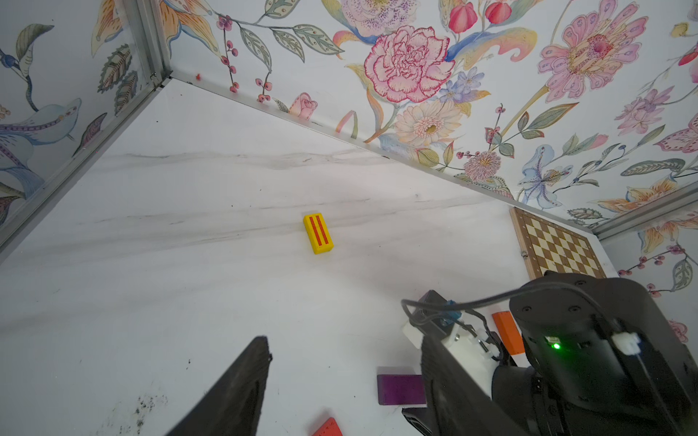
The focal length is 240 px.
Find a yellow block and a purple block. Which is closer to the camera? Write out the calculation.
Yellow block: at (316, 227), depth ≈ 37.2 cm
Purple block: at (401, 389), depth ≈ 29.5 cm
Comparison: 29.5 < 37.2
Closer to the camera: purple block
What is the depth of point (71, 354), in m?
0.23
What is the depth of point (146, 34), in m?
0.41
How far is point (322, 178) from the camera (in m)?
0.45
